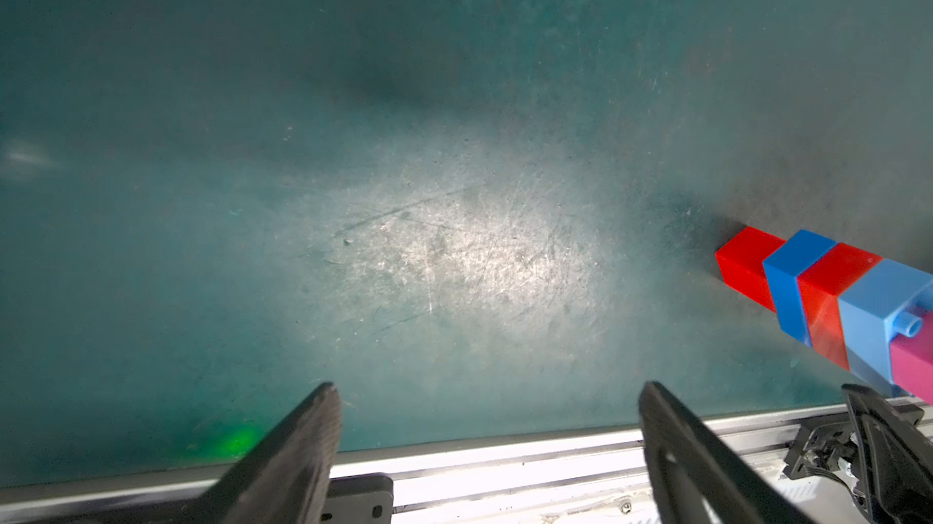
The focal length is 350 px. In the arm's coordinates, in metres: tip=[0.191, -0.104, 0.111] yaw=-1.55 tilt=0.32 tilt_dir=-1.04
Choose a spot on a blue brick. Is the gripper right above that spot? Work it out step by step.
Blue brick: pixel (807, 245)
Where the gripper would land: (437, 257)
Offset right in the picture ~ 0.201 m
Offset up in the picture ~ 0.002 m
Picture right, in the arm's axes = (cos(yaw), sin(yaw)) = (cos(-1.55), sin(-1.55)) = (0.021, -1.000)
Picture up, in the arm's axes = (-sin(yaw), cos(yaw)) = (1.000, 0.021)
Move = offset right * picture right + offset up * picture up = 0.201 * (0.021, -1.000) + 0.002 * (1.000, 0.021) = (0.006, -0.201) m
Goal = tip + move = (0.191, -0.104) + (0.006, -0.201) = (0.197, -0.305) m
Length of the move = sqrt(0.006**2 + (-0.201)**2) = 0.201 m
Lined up (within 0.02 m)? 0.201 >= 0.02, so no
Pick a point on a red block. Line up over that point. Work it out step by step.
Red block: pixel (742, 256)
Where the gripper would land: (437, 257)
Offset right in the picture ~ 0.198 m
Offset up in the picture ~ -0.017 m
Picture right, in the arm's axes = (cos(yaw), sin(yaw)) = (cos(-1.55), sin(-1.55)) = (0.021, -1.000)
Picture up, in the arm's axes = (-sin(yaw), cos(yaw)) = (1.000, 0.021)
Move = offset right * picture right + offset up * picture up = 0.198 * (0.021, -1.000) + (-0.017) * (1.000, 0.021) = (-0.013, -0.198) m
Goal = tip + move = (0.191, -0.104) + (-0.013, -0.198) = (0.178, -0.302) m
Length of the move = sqrt((-0.013)**2 + (-0.198)**2) = 0.198 m
Lined up before moving (within 0.02 m)? 0.198 >= 0.02, so no
